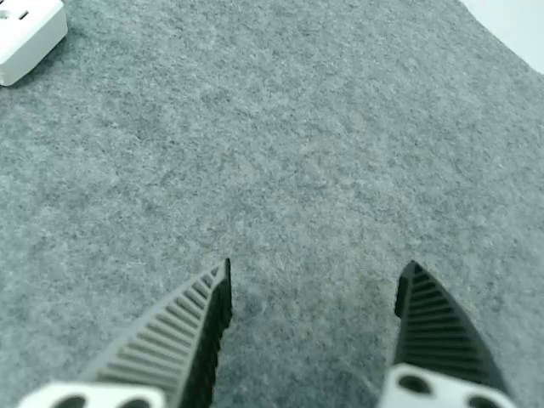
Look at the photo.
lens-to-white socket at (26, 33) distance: 166 mm.
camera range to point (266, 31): 244 mm.
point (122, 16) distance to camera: 209 mm.
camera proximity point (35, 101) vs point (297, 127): Point (35, 101).
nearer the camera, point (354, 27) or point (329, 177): Point (329, 177).
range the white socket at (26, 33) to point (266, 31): 134 mm.
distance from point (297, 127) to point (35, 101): 130 mm.
